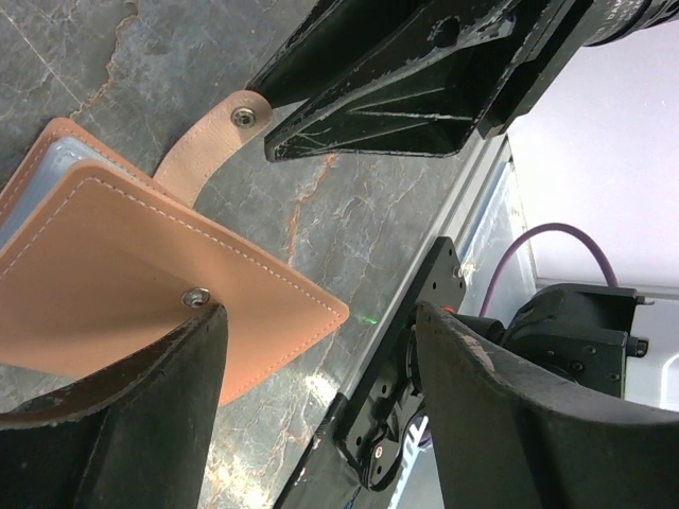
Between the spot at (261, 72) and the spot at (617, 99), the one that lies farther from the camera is the spot at (617, 99).
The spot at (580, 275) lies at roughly 63.5 centimeters from the camera.
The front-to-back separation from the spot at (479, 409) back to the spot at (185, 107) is 10.4 centimeters.
